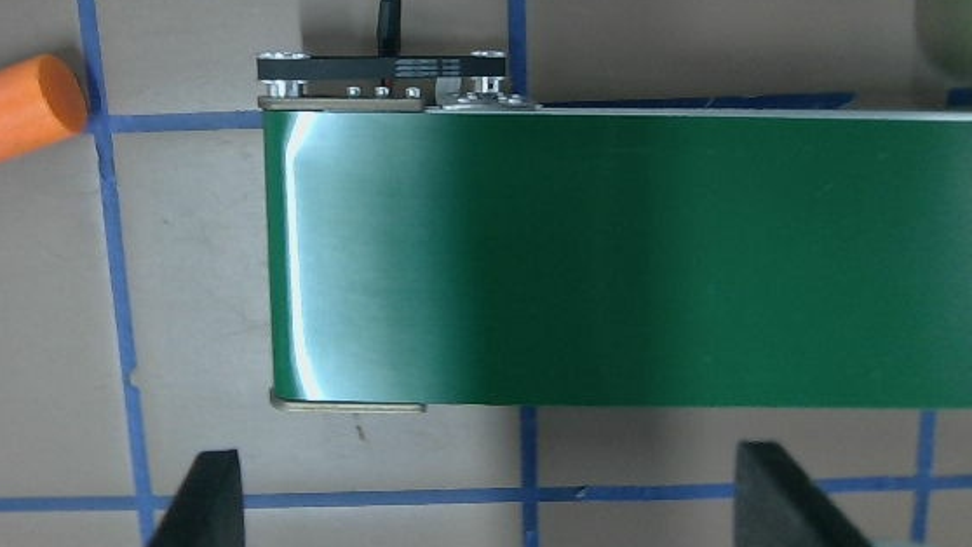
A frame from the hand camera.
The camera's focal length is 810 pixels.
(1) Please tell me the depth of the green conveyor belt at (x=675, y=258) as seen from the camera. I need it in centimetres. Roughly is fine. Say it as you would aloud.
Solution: Thirty-nine centimetres.
